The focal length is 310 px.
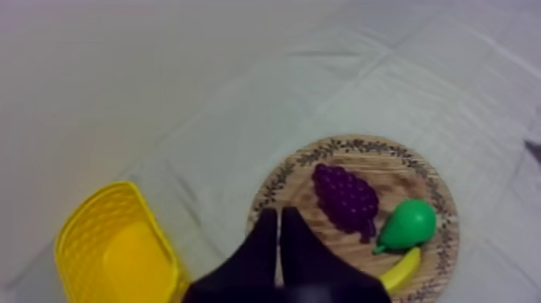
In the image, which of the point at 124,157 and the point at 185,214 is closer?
the point at 185,214

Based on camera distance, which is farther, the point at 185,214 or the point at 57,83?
the point at 185,214

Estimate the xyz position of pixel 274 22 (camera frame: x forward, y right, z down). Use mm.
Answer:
(643, 9, -288)

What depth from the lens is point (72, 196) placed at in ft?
1.758

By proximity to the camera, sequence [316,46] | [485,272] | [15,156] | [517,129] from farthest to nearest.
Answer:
[316,46] → [517,129] → [15,156] → [485,272]

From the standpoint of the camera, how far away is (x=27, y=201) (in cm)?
46.3

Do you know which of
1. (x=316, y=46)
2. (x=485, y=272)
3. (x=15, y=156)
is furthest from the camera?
(x=316, y=46)

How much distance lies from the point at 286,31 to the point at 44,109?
532 millimetres

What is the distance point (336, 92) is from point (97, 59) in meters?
0.443

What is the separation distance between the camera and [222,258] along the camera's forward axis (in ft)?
1.527

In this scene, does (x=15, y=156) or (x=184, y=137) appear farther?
(x=184, y=137)

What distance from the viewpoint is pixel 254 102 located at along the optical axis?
2.026 ft

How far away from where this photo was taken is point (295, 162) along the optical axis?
0.517 m

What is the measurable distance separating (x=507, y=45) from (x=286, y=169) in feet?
2.119

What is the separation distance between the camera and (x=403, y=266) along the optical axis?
37.1 cm

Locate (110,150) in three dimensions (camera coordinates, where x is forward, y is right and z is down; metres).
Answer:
(0.549, -0.310, -0.007)

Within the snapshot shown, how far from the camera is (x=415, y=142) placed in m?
0.499

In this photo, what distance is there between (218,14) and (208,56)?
0.087 metres

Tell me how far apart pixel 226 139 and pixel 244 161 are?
0.065 metres

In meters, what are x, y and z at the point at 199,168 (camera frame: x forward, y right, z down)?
(0.562, -0.130, 0.027)

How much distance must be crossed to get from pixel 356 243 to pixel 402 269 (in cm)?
8.6

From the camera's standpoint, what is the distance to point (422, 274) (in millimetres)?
380

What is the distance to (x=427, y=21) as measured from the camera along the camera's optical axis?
0.661 meters
